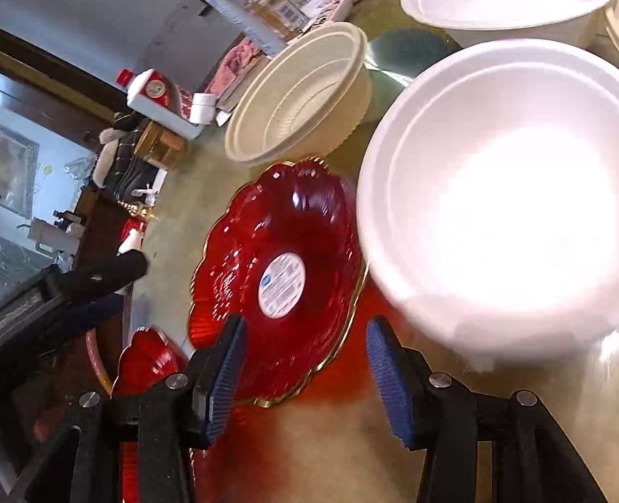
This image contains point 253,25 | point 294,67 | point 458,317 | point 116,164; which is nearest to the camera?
point 458,317

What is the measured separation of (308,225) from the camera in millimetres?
197

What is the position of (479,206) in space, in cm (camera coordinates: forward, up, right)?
(12.7, 2.0, 8.0)

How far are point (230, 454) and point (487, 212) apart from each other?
27.6cm

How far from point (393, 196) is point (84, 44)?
2.180 meters

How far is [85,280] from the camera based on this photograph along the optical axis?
0.131 m

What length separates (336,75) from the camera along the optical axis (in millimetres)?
255

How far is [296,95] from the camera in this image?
278 millimetres

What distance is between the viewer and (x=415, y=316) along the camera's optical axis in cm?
9.4

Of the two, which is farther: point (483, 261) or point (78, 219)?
point (78, 219)

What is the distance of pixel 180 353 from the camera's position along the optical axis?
21.4 centimetres

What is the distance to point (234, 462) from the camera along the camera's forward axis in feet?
0.733

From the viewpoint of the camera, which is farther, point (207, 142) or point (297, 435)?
point (207, 142)

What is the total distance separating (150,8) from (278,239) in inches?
70.69

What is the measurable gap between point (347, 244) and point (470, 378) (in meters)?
0.100

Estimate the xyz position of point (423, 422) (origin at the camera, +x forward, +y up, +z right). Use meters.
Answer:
(0.066, -0.044, 0.029)

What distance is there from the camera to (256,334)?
0.676ft

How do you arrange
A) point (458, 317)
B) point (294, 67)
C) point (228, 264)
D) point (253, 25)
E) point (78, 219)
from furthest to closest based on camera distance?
point (78, 219)
point (253, 25)
point (294, 67)
point (228, 264)
point (458, 317)

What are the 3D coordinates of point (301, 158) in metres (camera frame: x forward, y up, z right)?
(0.213, 0.066, -0.006)

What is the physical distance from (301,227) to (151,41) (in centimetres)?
187.3

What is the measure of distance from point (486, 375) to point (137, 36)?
2.047m

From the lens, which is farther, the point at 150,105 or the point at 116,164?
the point at 116,164

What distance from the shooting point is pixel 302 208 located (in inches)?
7.77
